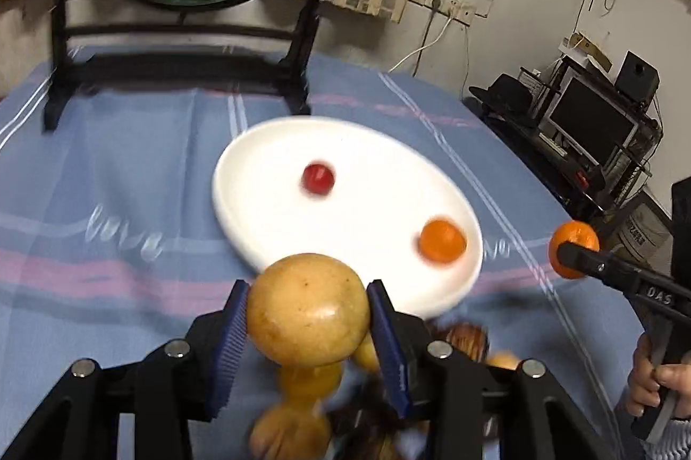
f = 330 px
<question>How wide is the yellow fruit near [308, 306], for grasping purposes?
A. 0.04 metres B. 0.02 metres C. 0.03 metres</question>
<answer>A</answer>
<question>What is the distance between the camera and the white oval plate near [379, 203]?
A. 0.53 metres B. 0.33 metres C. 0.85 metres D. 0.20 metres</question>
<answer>B</answer>
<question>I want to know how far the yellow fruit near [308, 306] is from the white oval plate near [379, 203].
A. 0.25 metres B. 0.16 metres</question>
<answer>A</answer>
